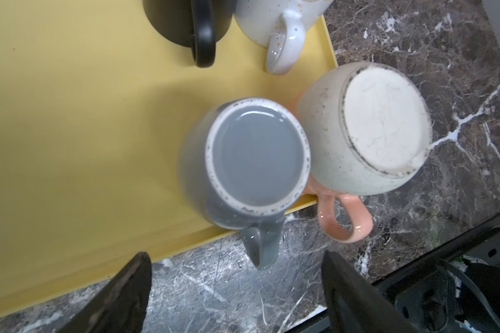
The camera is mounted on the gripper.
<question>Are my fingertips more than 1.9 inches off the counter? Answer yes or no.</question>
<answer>Yes</answer>
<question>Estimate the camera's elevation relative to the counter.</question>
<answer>About 7.9 inches</answer>
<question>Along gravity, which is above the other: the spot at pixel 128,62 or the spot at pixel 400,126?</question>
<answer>The spot at pixel 400,126</answer>
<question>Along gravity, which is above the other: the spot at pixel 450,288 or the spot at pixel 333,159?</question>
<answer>The spot at pixel 333,159</answer>
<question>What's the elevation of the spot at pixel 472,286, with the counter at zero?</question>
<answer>About 1.4 inches</answer>
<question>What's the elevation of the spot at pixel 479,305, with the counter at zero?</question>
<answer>About 1.4 inches</answer>
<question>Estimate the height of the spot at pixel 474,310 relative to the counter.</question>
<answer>About 1.2 inches</answer>
